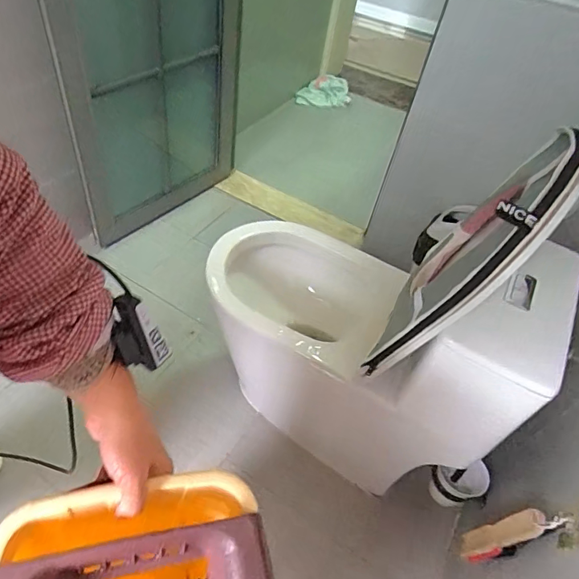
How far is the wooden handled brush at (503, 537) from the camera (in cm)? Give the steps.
Edge pixels: (459, 553), (546, 518)
Real size parallel to the image plane ≈ 15.2 cm
Size in pixels = √((546 - 459)² + (553 - 518)²) = 94 px
Focal length ≈ 450 px
Distance = focal length · real size / size in pixels = 450 · 15.2 / 94 = 72.8 cm
